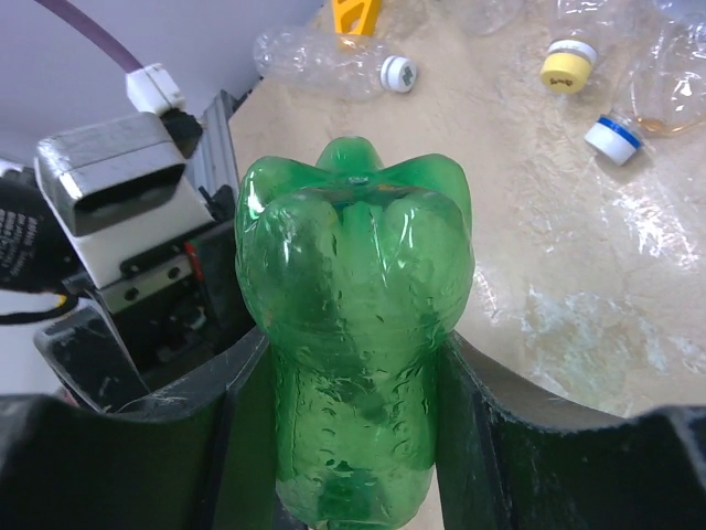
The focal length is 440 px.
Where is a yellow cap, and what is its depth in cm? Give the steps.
Location: (565, 74)
Endpoints: (545, 63), (585, 83)
Size in the image = √((585 − 545)² + (83 − 63)²) = 45 px
Actual size ≈ 2.8 cm
Depth = focal length × actual size ÷ size in the image = 440 × 2.8 ÷ 45 = 27.4 cm
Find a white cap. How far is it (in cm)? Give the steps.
Location: (398, 74)
Endpoints: (381, 73), (416, 73)
Size in the image = 416 − 381 = 35 px
Actual size ≈ 3.4 cm
Depth = focal length × actual size ÷ size in the image = 440 × 3.4 ÷ 35 = 42.7 cm
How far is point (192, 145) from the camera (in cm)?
16.9
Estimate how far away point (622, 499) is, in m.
0.041
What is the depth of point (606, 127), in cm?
26.3
